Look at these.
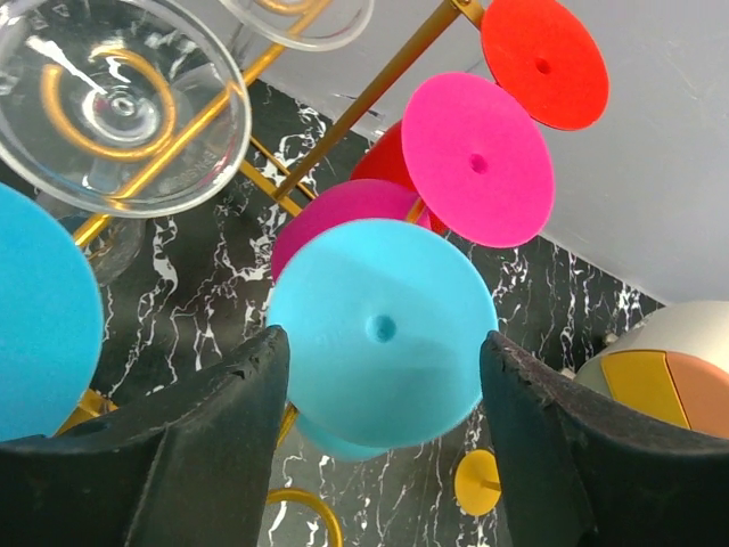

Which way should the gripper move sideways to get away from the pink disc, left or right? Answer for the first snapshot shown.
Left.
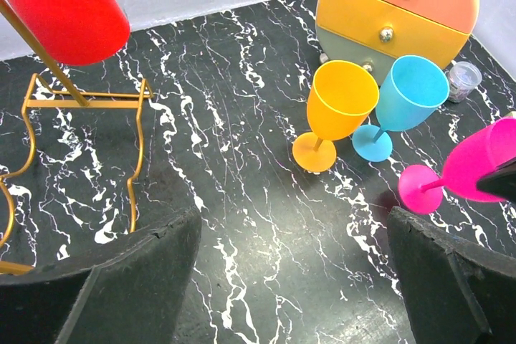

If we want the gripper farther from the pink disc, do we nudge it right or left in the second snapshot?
Left.
